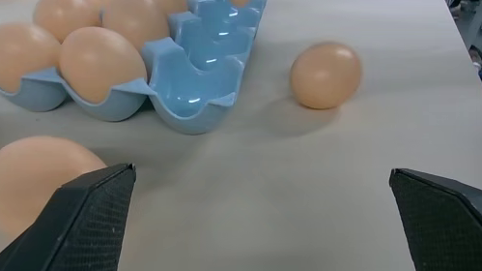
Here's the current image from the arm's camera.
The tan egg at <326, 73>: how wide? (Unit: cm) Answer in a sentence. The tan egg at <326, 73> is roughly 4.1 cm across.
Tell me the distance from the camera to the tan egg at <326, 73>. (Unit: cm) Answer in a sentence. The distance from the camera to the tan egg at <326, 73> comes out to 21.3 cm.
